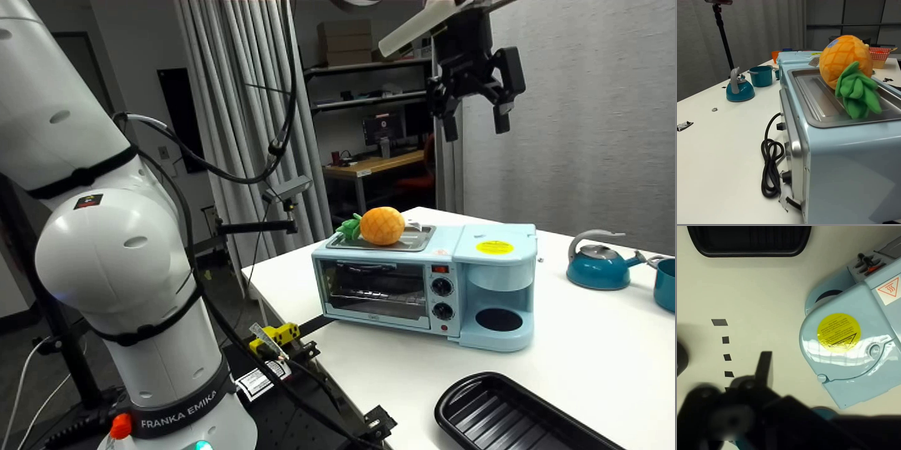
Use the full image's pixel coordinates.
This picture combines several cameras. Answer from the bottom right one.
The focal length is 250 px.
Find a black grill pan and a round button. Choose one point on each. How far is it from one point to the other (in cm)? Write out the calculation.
Black grill pan: at (748, 250), depth ≈ 52.9 cm
Round button: at (874, 351), depth ≈ 37.6 cm
Gap across the image ≈ 29.4 cm
Depth gap = 52.9 − 37.6 = 15.3 cm
Total distance = √(gap across the image² + depth gap²) = √(29.4² + 15.3²) = 33.1 cm
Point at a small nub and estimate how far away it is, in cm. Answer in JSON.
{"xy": [822, 378], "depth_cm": 40.7}
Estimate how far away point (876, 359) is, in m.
0.380
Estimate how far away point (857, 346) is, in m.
0.377
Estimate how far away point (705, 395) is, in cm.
10.7
